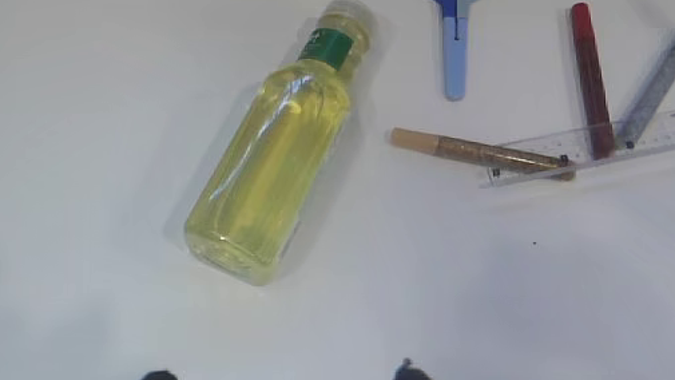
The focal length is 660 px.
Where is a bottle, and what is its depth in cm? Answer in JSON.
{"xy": [243, 217], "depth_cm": 38.8}
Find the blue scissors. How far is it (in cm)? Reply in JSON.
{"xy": [455, 2], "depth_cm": 50.6}
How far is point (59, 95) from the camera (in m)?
0.475
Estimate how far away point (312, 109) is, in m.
0.417
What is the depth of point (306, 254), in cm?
44.2
